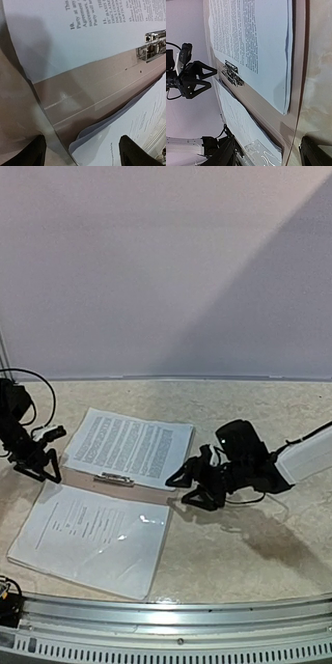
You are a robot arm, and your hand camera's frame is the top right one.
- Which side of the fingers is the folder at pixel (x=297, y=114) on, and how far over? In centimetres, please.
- It's 2.5 centimetres right.
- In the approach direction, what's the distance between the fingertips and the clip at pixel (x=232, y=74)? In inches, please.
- About 5.6 inches.
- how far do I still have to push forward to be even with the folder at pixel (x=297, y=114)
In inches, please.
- About 0.5 inches along the axis.
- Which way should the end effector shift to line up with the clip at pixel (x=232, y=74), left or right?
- left
